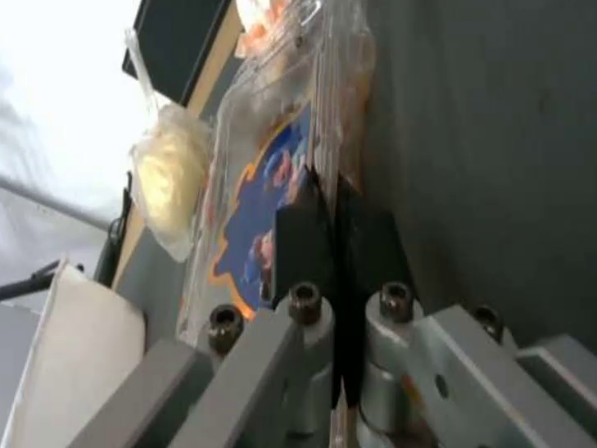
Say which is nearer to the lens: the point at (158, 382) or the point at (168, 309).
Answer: The point at (158, 382).
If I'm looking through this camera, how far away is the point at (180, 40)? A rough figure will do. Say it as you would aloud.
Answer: Fifty-one centimetres.
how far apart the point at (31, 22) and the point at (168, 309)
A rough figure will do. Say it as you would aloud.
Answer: Fifty-four centimetres.
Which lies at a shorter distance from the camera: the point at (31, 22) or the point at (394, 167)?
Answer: The point at (394, 167).
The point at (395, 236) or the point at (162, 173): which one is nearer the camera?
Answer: The point at (395, 236).
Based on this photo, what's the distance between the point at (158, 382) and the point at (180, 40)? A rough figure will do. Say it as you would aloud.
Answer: Forty-nine centimetres.
